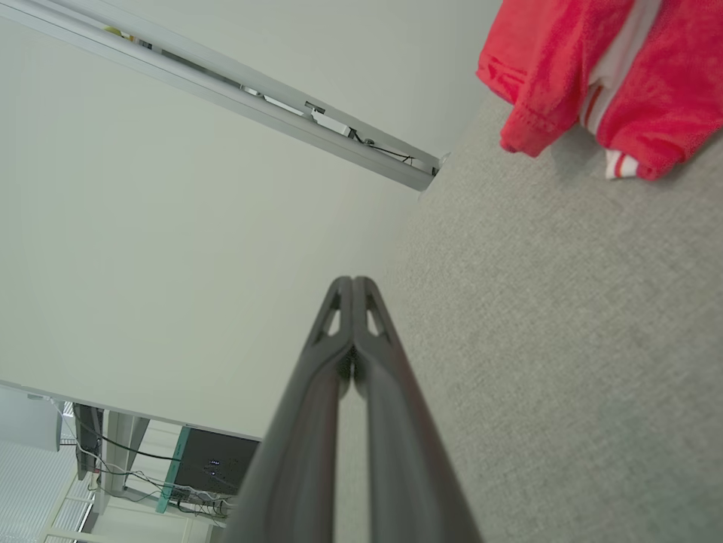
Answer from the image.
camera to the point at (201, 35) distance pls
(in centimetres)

about 55.1 cm

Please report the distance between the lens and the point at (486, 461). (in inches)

about 7.2 in

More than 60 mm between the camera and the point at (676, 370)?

yes

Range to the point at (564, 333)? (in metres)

about 0.166 m

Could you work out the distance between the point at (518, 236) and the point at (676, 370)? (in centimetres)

about 10.8 cm

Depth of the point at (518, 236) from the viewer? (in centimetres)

about 21.5 cm

